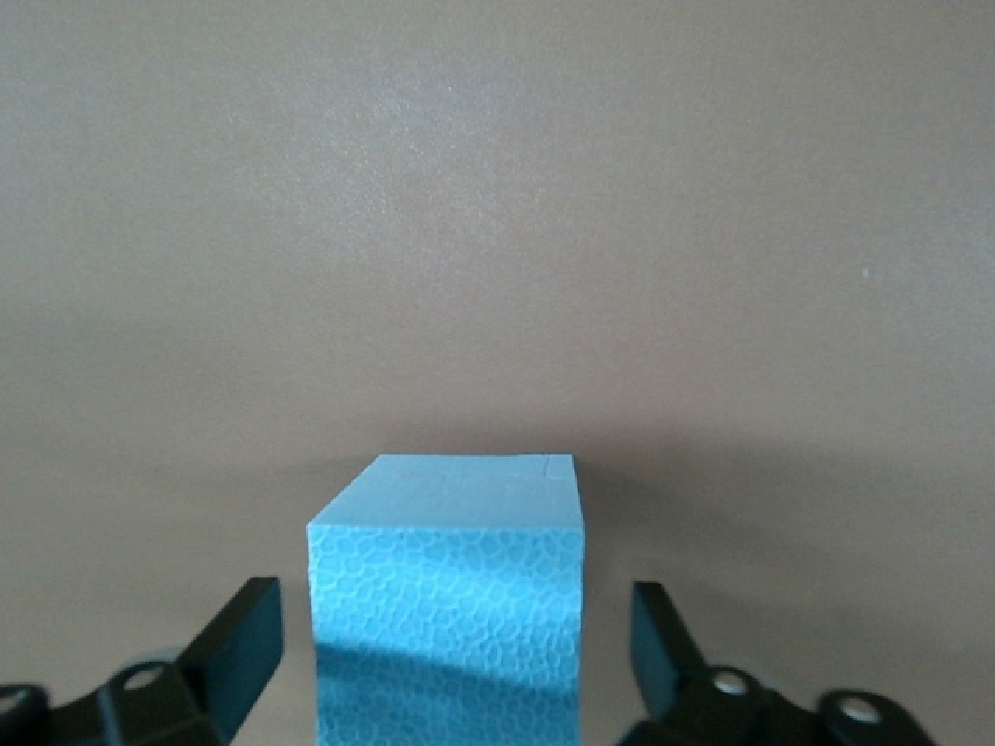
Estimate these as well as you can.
Q1. How does the arm need to move the fingertips, in the gripper frame, to reach the blue block at (448,578)? Reply in plain English.
A1. To bring the fingertips to the blue block at (448,578), the gripper must move 0.0 cm to the left, 2.3 cm up and 4.0 cm back.

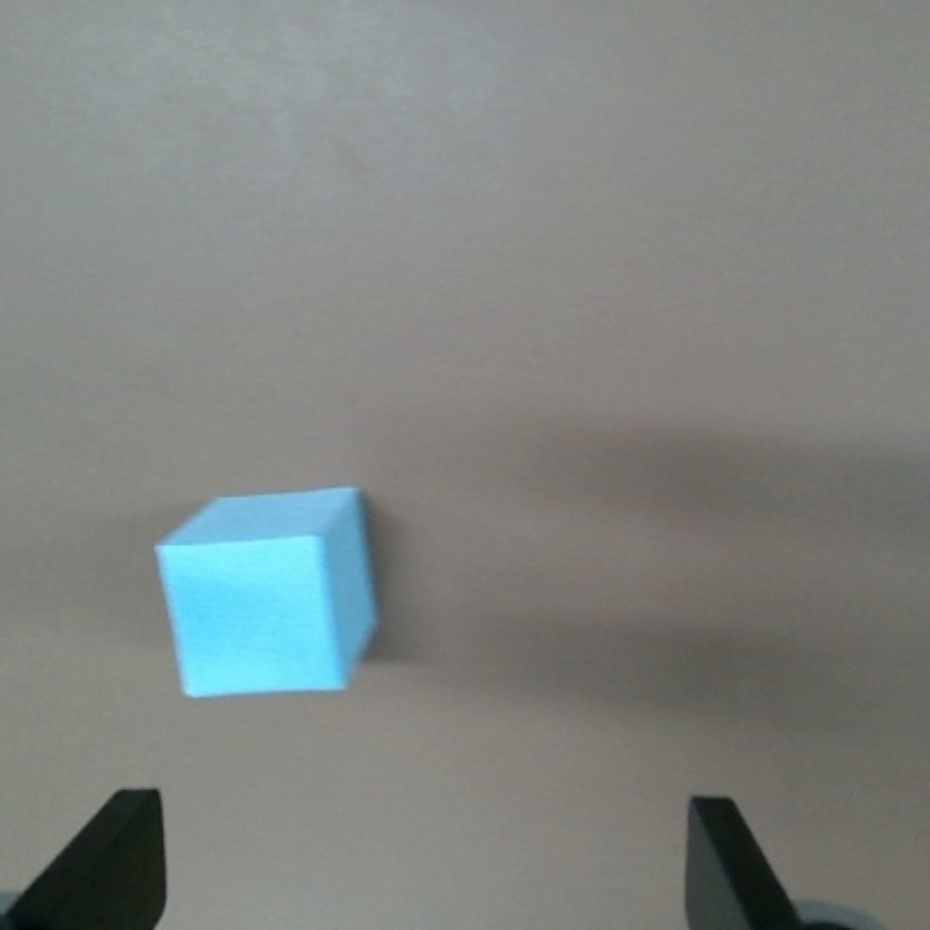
Q2. How does the arm need to move the fingertips, in the gripper frame, to reach the blue block at (268,592)? Reply in plain English.
A2. To bring the fingertips to the blue block at (268,592), the gripper must move 6.5 cm to the left, 0.7 cm up and 14.8 cm forward.

